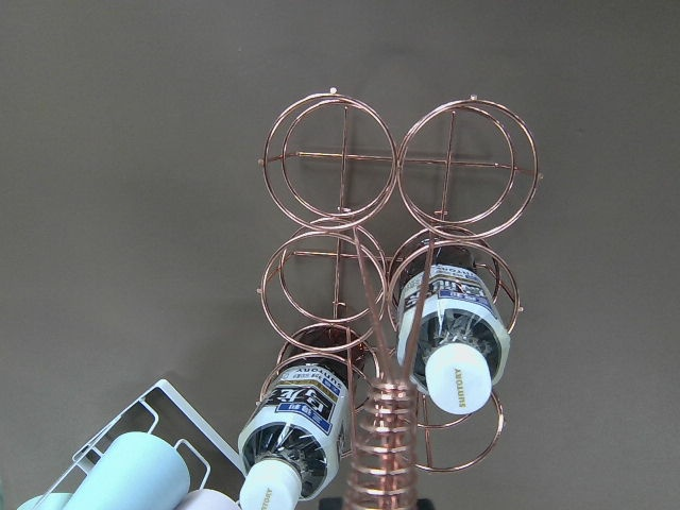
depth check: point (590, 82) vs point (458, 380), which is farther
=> point (590, 82)
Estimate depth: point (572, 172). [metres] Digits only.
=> 0.410
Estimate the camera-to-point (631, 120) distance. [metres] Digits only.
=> 0.398
